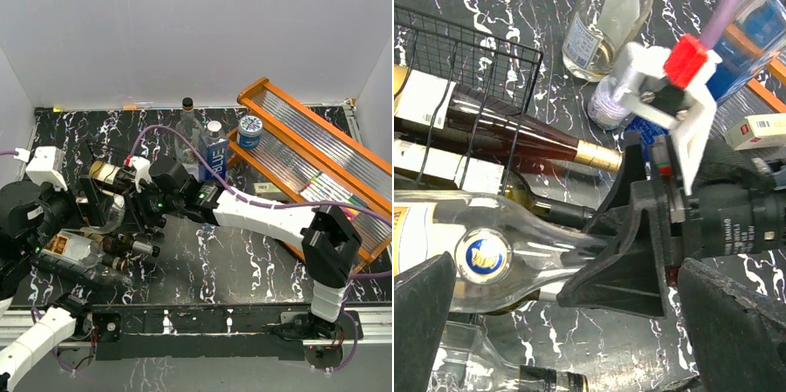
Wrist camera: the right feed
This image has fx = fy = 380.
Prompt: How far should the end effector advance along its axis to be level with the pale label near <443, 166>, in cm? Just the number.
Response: 20.3

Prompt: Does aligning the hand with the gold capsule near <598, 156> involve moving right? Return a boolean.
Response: true

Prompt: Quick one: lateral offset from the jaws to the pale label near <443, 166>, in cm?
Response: left by 12.8

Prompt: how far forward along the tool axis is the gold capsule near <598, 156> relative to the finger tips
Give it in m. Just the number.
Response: 0.276

